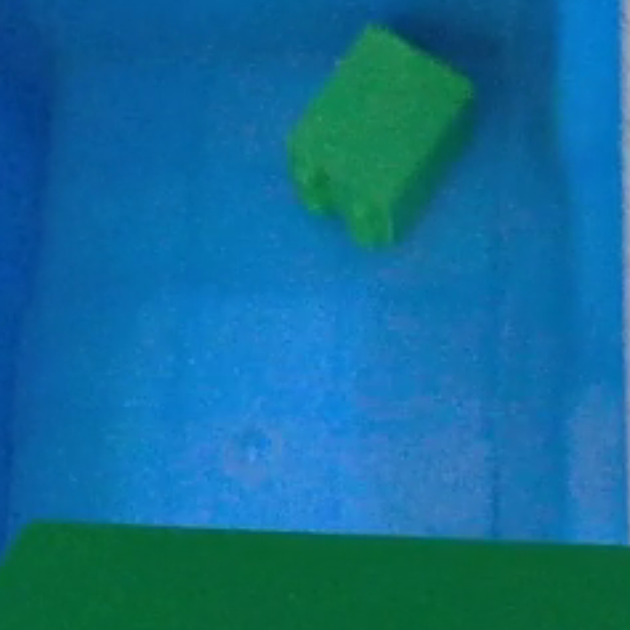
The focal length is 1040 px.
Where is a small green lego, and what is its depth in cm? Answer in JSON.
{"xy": [386, 120], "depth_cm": 25.1}
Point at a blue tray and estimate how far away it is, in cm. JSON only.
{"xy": [22, 280], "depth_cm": 27.5}
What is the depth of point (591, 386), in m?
0.158
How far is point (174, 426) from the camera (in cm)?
27.1
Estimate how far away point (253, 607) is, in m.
0.076
